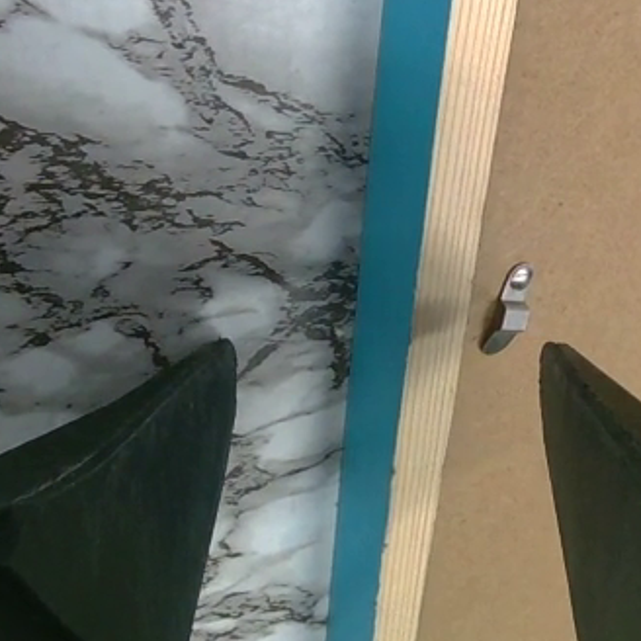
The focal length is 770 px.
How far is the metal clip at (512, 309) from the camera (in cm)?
18.8
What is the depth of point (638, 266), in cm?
20.4
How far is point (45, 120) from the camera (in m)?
0.117
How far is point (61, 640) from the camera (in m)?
0.077
